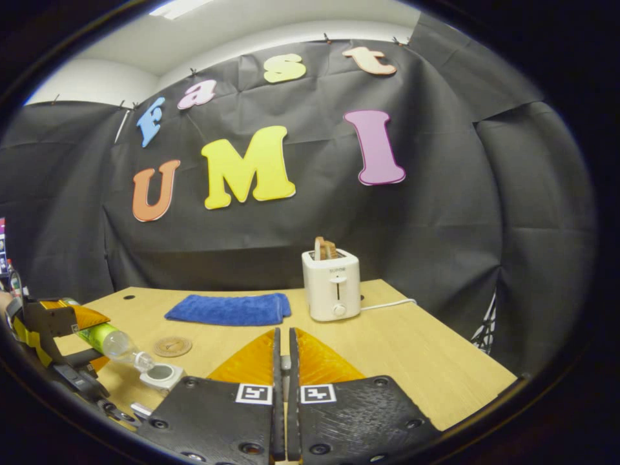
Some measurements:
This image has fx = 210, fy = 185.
1. For the log: distance between the toaster seen at (331,284) and the folded towel seen at (228,309) in cm?
30.6cm
2. How much distance separates the camera from the folded towel seen at (228,309) in cm?
51.3cm
3. How far are the surface at (166,152) and the surface at (382,269) from each other in cm?
108.2cm
4. In terms of distance to the camera, which is greater: the surface at (166,152) or the toaster seen at (331,284)?
The surface at (166,152)
5. Camera distance of the surface at (374,365) in cm?
25.8cm
6. the surface at (250,278) vs the surface at (170,325), which is further away
The surface at (250,278)
